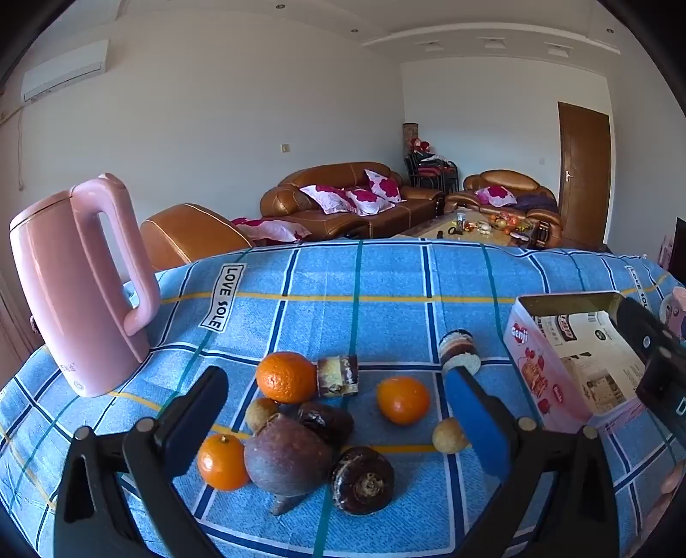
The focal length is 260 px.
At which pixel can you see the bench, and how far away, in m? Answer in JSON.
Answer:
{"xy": [386, 279], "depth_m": 0.284}

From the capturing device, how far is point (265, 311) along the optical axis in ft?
0.91

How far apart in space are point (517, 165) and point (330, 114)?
2.77 m

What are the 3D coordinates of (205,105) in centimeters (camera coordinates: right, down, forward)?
(-112.0, -161.2, 161.8)

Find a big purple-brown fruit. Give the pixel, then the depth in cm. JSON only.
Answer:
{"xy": [286, 457], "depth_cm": 11.2}

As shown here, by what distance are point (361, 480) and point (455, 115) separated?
15.019 ft

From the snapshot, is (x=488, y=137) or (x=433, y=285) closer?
(x=433, y=285)

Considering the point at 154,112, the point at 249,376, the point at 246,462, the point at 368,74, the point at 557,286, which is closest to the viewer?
the point at 246,462

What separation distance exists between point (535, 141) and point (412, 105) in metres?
2.12

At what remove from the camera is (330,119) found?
263.9 centimetres

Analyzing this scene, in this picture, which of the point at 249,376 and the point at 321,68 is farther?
the point at 321,68

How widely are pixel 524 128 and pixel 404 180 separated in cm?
220.4

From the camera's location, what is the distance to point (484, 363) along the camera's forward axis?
205mm

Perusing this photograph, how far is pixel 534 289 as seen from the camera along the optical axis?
0.806 ft

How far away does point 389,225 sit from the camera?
225.7 centimetres

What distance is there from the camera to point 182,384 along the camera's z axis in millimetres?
208

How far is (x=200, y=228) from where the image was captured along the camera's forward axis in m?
0.94

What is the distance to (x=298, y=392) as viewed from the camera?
176 millimetres

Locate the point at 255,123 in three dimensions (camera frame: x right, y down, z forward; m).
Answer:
(-0.761, -1.613, 2.029)
